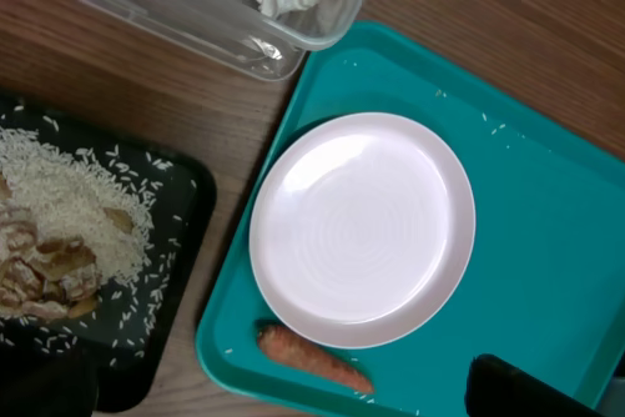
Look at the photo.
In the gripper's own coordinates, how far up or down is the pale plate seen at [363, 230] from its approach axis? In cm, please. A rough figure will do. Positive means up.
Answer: -8
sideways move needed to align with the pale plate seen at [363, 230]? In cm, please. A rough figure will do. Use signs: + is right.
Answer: +7
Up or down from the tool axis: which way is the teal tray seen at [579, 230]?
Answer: down
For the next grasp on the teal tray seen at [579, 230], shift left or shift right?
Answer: right
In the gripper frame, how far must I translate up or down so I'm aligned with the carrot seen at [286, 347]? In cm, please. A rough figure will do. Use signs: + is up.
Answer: -15
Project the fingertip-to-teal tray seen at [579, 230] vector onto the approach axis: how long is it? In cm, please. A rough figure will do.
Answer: 27
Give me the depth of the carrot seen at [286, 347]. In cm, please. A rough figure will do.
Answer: 31
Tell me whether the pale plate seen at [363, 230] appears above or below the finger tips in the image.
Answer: above
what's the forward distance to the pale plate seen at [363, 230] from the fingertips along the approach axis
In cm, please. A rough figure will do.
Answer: 23
